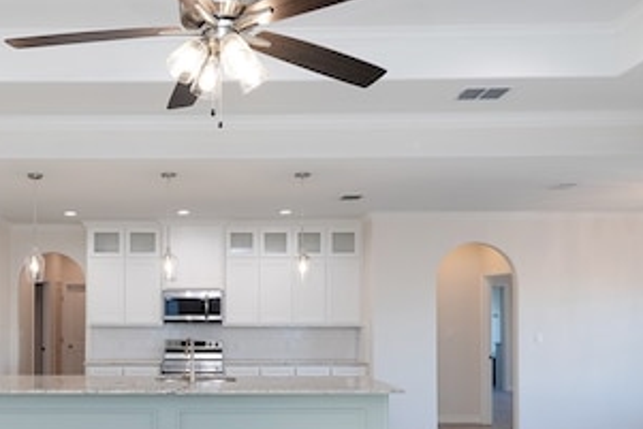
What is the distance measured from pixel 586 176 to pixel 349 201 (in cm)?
214

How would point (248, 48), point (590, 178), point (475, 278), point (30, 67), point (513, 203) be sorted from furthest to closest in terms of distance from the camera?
point (475, 278)
point (513, 203)
point (590, 178)
point (30, 67)
point (248, 48)

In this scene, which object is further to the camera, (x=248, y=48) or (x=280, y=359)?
(x=280, y=359)

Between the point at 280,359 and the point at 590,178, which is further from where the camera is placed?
the point at 280,359

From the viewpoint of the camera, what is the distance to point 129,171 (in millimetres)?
5229

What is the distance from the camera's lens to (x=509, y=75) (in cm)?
431

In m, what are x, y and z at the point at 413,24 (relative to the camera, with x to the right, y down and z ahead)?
(0.47, -1.03, 4.09)

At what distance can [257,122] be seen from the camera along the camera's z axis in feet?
16.0

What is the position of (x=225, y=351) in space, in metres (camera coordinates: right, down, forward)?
(-1.18, 1.68, 8.14)

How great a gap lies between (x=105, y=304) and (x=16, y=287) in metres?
1.24

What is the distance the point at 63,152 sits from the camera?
4616 millimetres

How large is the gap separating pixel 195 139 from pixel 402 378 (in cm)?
420

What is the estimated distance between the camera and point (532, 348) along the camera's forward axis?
8106 millimetres

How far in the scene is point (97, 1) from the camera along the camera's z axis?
3425 mm

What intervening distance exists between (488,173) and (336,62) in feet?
11.6

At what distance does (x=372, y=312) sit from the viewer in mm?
7846

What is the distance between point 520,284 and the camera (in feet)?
27.0

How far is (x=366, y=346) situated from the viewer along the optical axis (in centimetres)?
805

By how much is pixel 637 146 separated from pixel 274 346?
4.52 m

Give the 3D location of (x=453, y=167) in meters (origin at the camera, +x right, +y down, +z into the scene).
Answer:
(0.95, -0.33, 5.54)

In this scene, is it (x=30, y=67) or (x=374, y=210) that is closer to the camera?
(x=30, y=67)

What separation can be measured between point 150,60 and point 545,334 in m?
5.90

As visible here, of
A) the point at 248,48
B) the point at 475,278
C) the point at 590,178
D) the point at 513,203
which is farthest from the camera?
the point at 475,278
